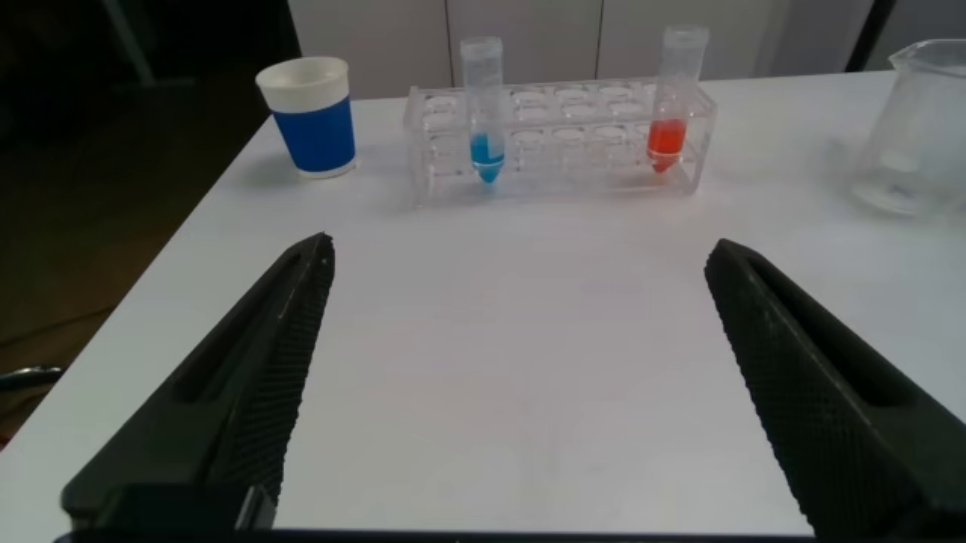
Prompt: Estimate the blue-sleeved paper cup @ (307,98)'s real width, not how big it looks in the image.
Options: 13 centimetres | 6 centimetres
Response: 6 centimetres

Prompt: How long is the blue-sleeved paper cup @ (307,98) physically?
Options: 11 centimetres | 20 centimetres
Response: 11 centimetres

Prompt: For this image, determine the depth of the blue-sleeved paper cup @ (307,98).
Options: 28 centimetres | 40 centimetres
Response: 40 centimetres

